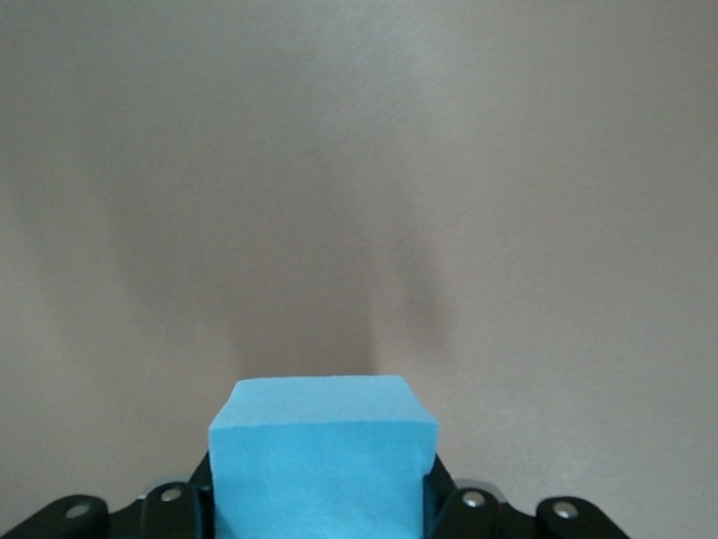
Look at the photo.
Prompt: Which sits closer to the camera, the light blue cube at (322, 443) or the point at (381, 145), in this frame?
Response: The light blue cube at (322, 443)

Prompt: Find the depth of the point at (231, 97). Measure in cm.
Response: 23.0 centimetres

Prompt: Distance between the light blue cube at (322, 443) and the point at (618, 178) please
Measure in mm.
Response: 172 millimetres

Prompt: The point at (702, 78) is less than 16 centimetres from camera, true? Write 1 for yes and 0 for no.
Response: 0

